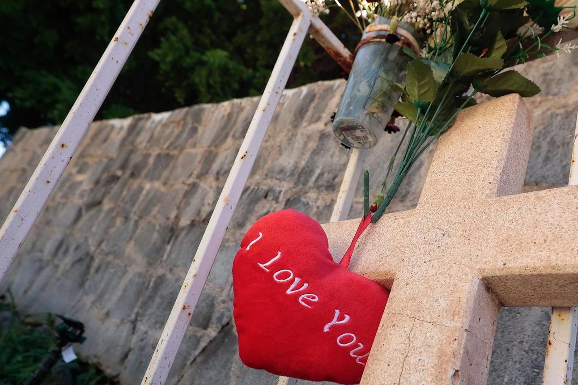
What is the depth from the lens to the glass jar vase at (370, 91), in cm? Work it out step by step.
Edge pixels: (398, 23), (348, 147)
True size across the view ~ 26.4 cm
Apparent size = sqrt((398 - 348)**2 + (147 - 23)**2) = 134 px
Focal length ~ 460 px
Distance from the camera = focal length * true size / apparent size = 460 * 26.4 / 134 = 90.6 cm
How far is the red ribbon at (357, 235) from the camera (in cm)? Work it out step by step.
Edge pixels: (369, 212), (342, 267)
True size across the view ~ 10.8 cm
Apparent size = sqrt((369 - 342)**2 + (267 - 212)**2) = 61 px
Distance from the camera = focal length * true size / apparent size = 460 * 10.8 / 61 = 81.4 cm
